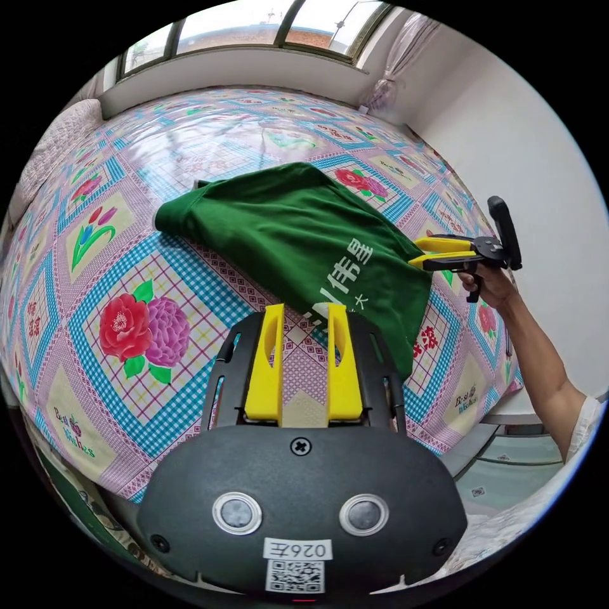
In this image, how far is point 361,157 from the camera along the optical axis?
0.55 m

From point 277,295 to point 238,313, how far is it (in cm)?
6.5

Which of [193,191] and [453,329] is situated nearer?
[193,191]

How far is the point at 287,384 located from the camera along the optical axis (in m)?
0.24

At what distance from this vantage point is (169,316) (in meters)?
0.22

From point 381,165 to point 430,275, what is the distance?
0.57 meters

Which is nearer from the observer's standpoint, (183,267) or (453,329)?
(183,267)

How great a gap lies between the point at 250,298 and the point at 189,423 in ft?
0.69

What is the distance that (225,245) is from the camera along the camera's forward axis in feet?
0.78

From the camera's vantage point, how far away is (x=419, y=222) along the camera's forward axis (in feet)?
1.60

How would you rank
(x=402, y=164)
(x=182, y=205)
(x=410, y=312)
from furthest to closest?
(x=402, y=164) > (x=410, y=312) > (x=182, y=205)

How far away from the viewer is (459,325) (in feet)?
1.32

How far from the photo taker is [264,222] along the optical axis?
27.5 cm

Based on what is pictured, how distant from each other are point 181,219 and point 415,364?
0.51 metres

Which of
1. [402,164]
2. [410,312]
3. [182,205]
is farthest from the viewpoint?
[402,164]

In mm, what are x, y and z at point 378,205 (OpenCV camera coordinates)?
(212, -307, 448)

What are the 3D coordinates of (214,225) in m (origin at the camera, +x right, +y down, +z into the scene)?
(-0.140, -0.127, 0.231)

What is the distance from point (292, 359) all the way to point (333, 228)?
24.6 centimetres

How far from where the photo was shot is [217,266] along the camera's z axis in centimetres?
26.4

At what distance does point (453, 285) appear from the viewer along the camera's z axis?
0.45 m

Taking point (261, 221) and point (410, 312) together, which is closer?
point (261, 221)

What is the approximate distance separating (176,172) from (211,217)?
30.5 cm

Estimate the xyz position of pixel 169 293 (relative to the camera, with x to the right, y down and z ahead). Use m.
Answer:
(-0.215, -0.025, 0.230)
